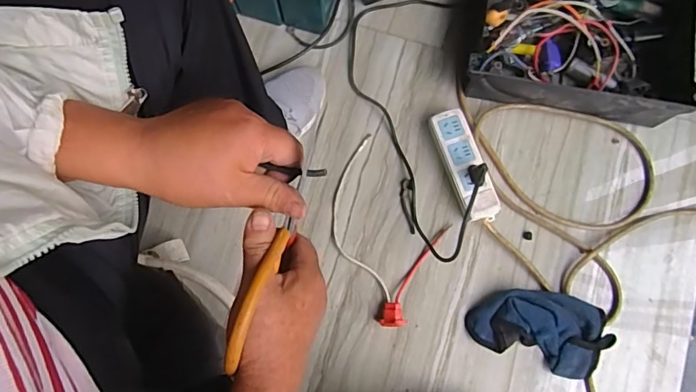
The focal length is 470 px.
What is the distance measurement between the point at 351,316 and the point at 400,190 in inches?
8.13

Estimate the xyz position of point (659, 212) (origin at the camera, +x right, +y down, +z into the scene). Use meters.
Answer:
(0.481, 0.026, 0.732)

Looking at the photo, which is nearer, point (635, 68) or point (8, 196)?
point (8, 196)

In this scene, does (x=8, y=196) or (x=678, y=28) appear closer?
(x=8, y=196)

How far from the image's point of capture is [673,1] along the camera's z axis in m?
0.757

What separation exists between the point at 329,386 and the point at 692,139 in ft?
2.269

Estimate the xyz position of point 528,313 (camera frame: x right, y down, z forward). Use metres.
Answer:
(0.260, 0.170, 0.684)

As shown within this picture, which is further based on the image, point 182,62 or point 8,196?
point 182,62

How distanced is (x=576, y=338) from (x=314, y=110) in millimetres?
513

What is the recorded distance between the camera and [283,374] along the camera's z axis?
12.31 inches

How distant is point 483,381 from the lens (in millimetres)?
687

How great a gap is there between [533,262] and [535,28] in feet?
1.215

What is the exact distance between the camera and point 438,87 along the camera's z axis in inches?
30.63

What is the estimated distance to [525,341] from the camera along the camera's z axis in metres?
0.695

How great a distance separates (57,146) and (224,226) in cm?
45.0

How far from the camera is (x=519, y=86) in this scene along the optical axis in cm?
71.1

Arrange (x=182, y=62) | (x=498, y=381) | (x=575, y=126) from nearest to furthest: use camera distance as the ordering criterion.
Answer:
(x=182, y=62)
(x=498, y=381)
(x=575, y=126)

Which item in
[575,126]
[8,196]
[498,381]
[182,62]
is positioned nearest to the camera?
[8,196]

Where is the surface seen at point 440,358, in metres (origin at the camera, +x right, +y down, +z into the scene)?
(0.136, 0.239, 0.697)

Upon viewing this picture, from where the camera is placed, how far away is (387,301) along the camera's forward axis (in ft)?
2.326

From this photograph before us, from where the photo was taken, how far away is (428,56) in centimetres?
79.2

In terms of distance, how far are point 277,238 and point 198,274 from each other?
13.51 inches

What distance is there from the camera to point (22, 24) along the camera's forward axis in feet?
0.993
